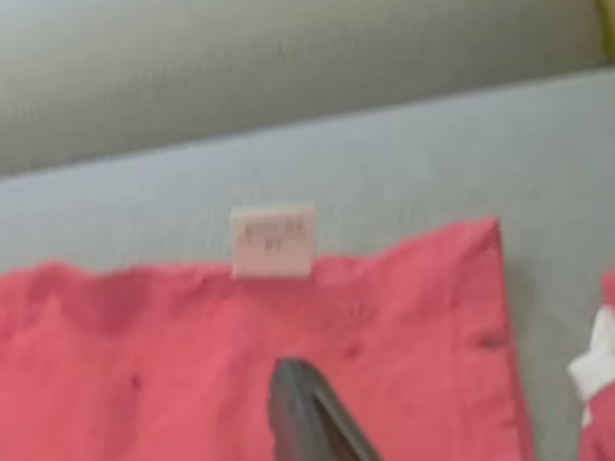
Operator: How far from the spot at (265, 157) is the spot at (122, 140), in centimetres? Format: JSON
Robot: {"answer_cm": 21.7}
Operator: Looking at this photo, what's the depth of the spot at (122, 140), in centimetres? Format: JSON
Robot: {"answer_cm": 54.1}
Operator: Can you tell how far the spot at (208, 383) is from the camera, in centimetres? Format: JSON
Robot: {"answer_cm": 23.6}
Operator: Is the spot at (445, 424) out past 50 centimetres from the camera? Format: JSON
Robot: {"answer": false}
